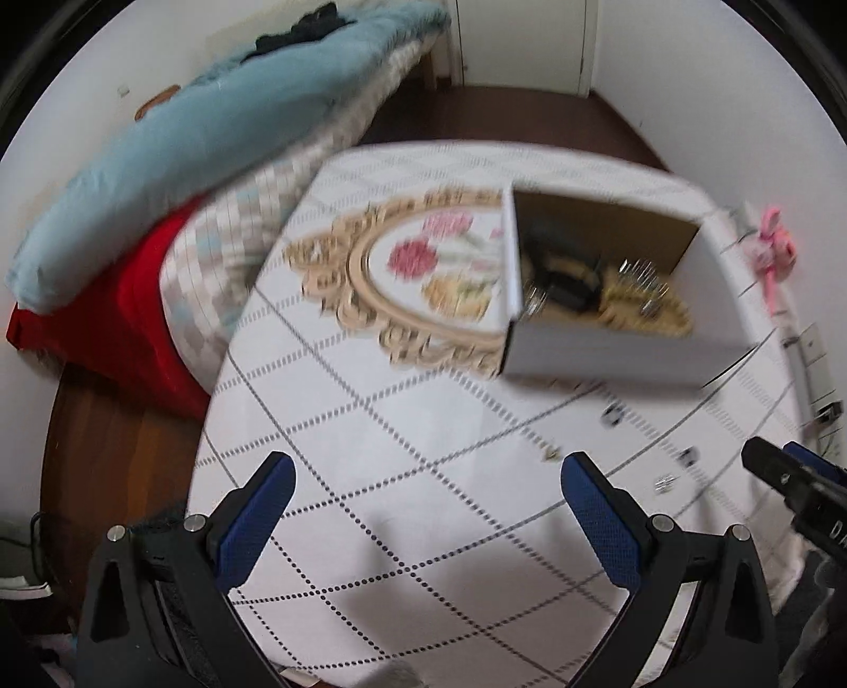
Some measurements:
For my lab report, what is the width of the flower motif located at <413, 259>? Tell me briefly.
Roughly 4.2cm.

How far is the white cardboard box located at <542, 347> from me, looking through this camera? Tell me briefly.
Estimated at 17.3cm.

Estimate the real-world distance between the flower motif located at <413, 259> and the white cardboard box located at <542, 347>. Tell me briefly.
roughly 14.6cm

